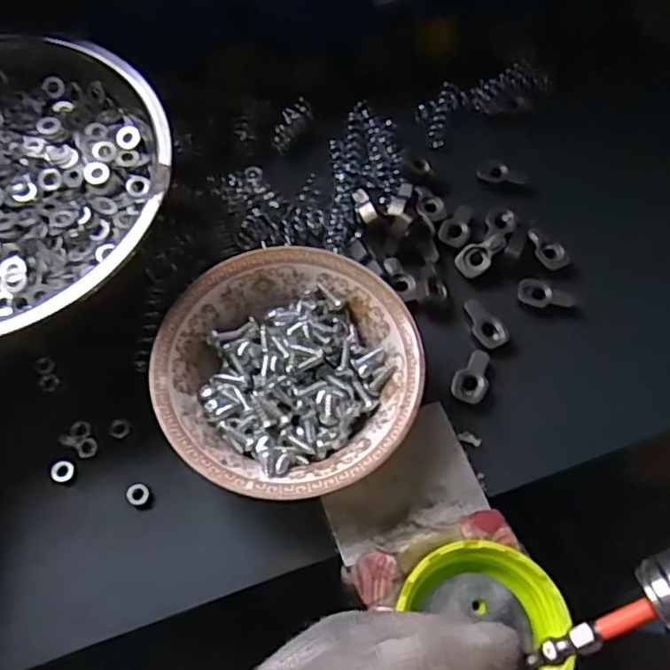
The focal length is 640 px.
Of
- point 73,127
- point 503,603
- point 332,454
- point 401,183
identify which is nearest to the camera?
point 503,603

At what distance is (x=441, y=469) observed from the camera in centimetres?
31.4

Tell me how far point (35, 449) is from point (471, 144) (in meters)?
0.30

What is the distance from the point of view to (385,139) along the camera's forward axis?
0.39 meters

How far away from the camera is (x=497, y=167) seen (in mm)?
387

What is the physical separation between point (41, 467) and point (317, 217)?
0.19m

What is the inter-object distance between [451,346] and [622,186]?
16.8cm

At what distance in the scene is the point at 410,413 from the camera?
0.28 meters

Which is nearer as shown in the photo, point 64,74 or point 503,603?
point 503,603

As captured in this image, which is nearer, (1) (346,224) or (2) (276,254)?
(2) (276,254)

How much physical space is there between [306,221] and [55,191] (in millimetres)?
131

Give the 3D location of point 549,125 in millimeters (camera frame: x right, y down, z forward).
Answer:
(138, -134, 411)

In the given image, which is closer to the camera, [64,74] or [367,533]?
[367,533]

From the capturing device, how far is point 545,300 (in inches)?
13.75

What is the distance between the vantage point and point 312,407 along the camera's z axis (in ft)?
0.99

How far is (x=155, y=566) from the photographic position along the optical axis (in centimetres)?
30.3

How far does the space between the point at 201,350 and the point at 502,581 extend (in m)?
0.17

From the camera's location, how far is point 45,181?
12.60 inches

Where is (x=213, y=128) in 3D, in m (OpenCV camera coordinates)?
(-0.074, -0.125, 0.390)

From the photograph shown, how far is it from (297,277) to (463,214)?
4.55 inches

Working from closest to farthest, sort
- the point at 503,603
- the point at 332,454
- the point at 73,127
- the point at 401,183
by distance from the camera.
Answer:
the point at 503,603, the point at 332,454, the point at 73,127, the point at 401,183

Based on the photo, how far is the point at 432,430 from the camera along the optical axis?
1.051 feet

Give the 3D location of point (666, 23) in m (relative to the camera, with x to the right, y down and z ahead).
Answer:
(0.218, -0.205, 0.422)
